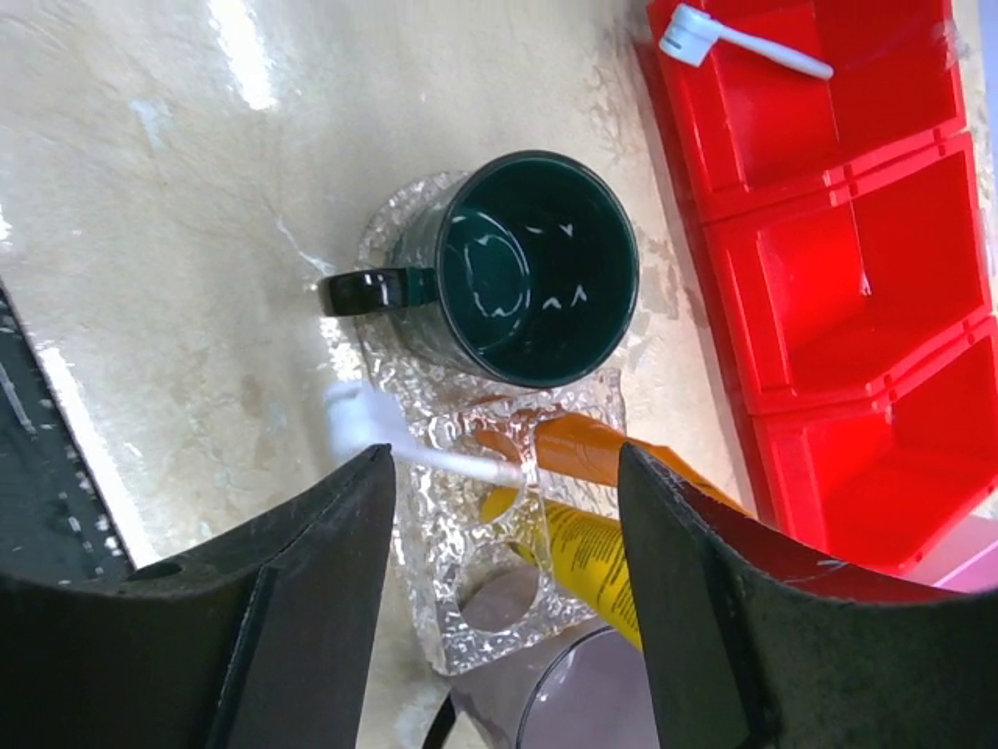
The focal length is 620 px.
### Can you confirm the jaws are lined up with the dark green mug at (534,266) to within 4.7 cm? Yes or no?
no

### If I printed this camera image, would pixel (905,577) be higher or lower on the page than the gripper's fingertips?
lower

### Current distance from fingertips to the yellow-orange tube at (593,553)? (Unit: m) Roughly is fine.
0.11 m

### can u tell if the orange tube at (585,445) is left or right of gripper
right

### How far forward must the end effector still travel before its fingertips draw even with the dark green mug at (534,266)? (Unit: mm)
155 mm

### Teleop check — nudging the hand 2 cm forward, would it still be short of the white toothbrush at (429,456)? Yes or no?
yes

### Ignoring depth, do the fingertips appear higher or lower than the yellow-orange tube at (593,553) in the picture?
higher

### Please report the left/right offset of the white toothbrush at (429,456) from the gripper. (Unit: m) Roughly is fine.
left by 0.03 m

